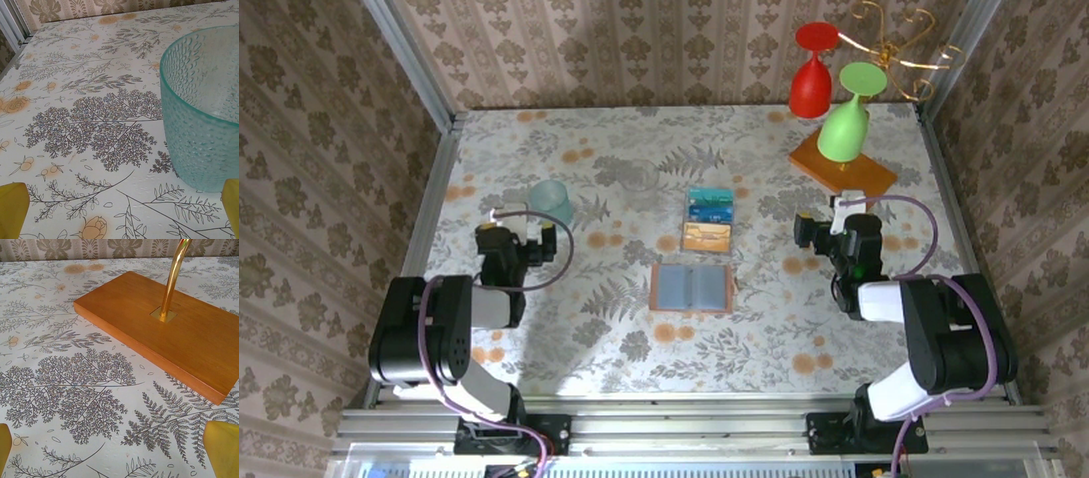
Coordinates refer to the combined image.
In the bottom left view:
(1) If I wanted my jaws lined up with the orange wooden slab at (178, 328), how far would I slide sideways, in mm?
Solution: 86 mm right
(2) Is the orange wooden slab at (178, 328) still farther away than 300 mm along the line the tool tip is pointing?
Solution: no
